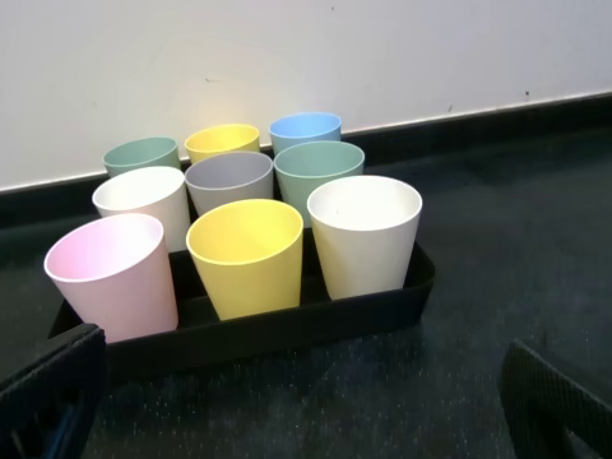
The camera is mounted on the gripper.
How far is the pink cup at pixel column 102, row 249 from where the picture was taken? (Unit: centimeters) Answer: Depth: 31.4 cm.
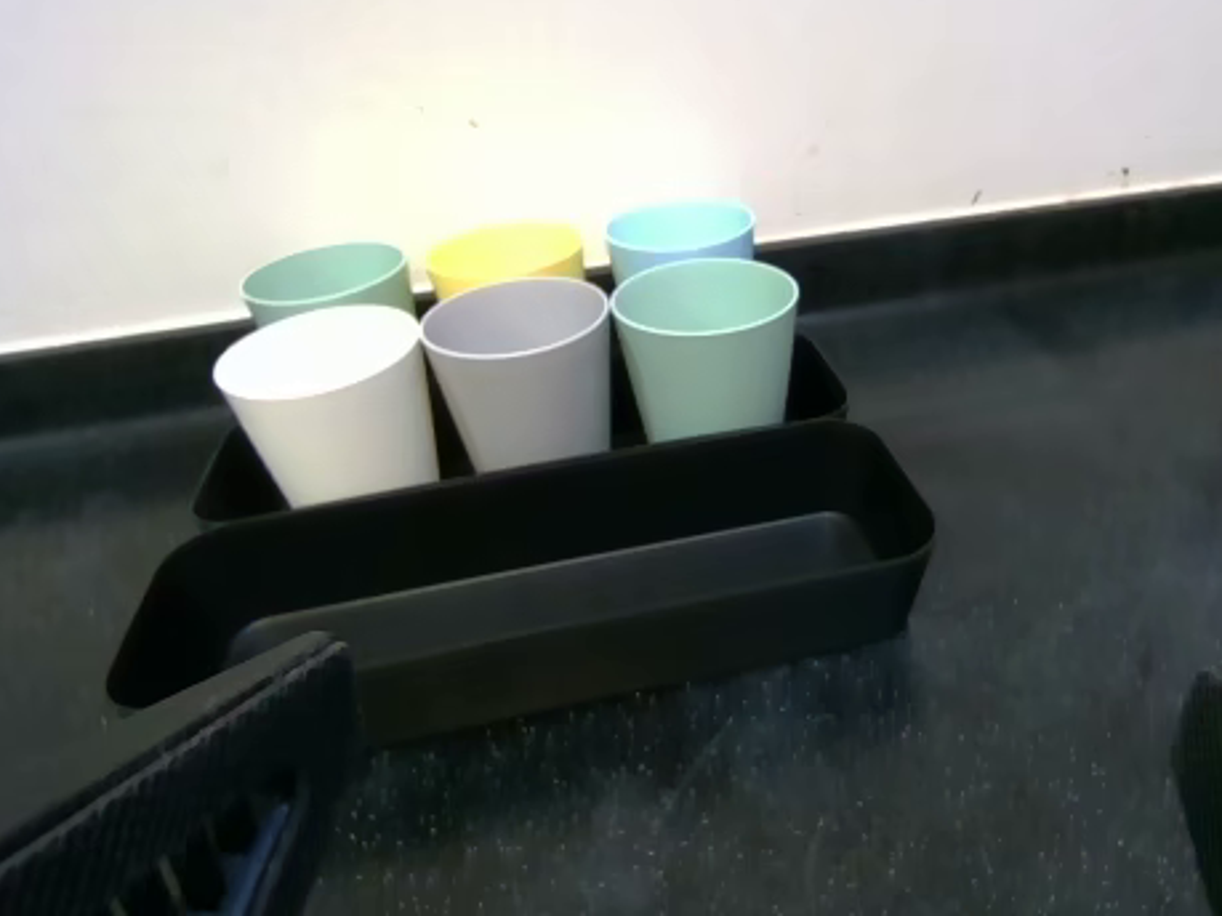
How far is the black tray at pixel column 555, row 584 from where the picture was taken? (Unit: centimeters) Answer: Depth: 35.0 cm.
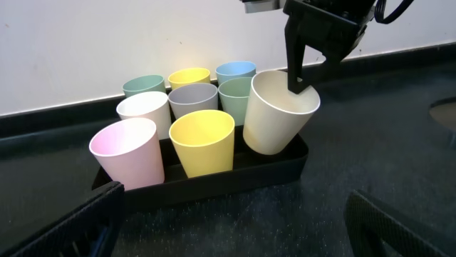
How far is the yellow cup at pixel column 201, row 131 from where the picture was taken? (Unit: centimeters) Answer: Depth: 31.9 cm.
